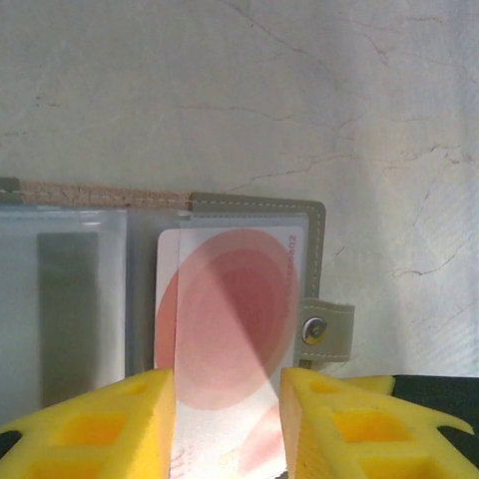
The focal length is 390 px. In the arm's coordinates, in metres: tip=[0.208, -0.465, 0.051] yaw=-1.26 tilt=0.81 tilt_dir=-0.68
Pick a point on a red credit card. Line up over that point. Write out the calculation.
Red credit card: at (230, 299)
Where the gripper would land: (185, 370)
Error right in the picture ≈ 0.015 m
Error up in the picture ≈ 0.017 m
Picture right, in the arm's axes = (cos(yaw), sin(yaw)) = (cos(-1.26), sin(-1.26)) = (0.306, -0.952)
Picture up, in the arm's axes = (-sin(yaw), cos(yaw)) = (0.952, 0.306)
Move = error right × picture right + error up × picture up = 0.015 × (0.306, -0.952) + 0.017 × (0.952, 0.306) = (0.021, -0.009) m
New position = tip + move = (0.208, -0.465) + (0.021, -0.009) = (0.229, -0.474) m
Length of the move = √(0.021² + (-0.009)²) = 0.023 m
Already lined up (within 0.02 m)? 0.023 ≥ 0.02, so no
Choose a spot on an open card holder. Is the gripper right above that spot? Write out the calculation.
Open card holder: at (259, 208)
Where the gripper would land: (185, 370)
Error right in the picture ≈ 0.037 m
Error up in the picture ≈ 0.044 m
Picture right, in the arm's axes = (cos(yaw), sin(yaw)) = (cos(-1.26), sin(-1.26)) = (0.306, -0.952)
Picture up, in the arm's axes = (-sin(yaw), cos(yaw)) = (0.952, 0.306)
Move = error right × picture right + error up × picture up = 0.037 × (0.306, -0.952) + 0.044 × (0.952, 0.306) = (0.053, -0.022) m
New position = tip + move = (0.208, -0.465) + (0.053, -0.022) = (0.261, -0.487) m
Length of the move = √(0.053² + (-0.022)²) = 0.057 m
Lined up (within 0.02 m)? 0.057 ≥ 0.02, so no
